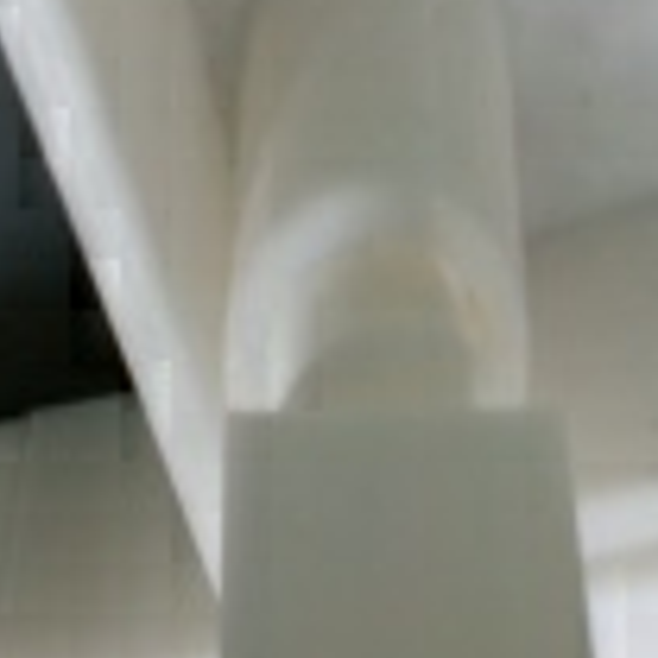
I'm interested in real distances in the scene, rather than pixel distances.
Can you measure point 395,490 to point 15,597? 7.8 cm.
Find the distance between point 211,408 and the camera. 11.1 cm.
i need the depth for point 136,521 14.5 cm.
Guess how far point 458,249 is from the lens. 9.9 cm.
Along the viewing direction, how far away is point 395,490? 8.8 cm.
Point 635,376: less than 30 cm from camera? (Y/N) Y.
